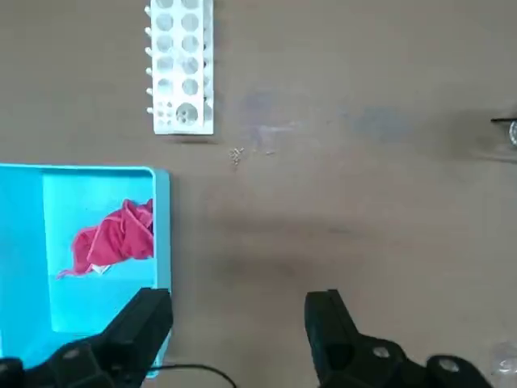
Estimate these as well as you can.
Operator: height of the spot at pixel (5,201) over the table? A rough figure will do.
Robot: 8 cm.
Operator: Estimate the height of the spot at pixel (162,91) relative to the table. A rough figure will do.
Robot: 10 cm.
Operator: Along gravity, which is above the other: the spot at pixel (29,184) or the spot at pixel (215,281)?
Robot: The spot at pixel (29,184).
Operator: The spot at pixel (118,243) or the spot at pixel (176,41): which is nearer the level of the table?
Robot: The spot at pixel (118,243).
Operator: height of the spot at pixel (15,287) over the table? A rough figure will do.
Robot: 7 cm.
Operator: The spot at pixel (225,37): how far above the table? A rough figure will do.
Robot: 0 cm.
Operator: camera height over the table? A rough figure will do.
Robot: 54 cm.
